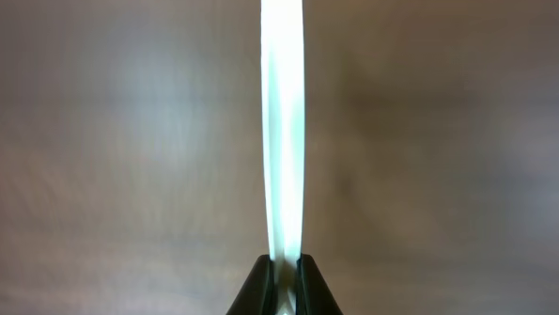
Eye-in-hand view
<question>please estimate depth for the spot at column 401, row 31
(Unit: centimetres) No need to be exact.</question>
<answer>It's roughly 16 cm from the lens.</answer>
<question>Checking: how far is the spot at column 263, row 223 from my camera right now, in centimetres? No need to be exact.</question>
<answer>18 cm or so.</answer>
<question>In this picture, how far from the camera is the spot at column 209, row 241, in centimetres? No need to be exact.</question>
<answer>Somewhere near 18 cm.</answer>
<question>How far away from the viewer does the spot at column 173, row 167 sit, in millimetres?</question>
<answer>Depth: 174 mm.</answer>
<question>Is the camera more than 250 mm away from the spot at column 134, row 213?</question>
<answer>no</answer>
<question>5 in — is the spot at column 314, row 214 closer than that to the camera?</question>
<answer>no</answer>
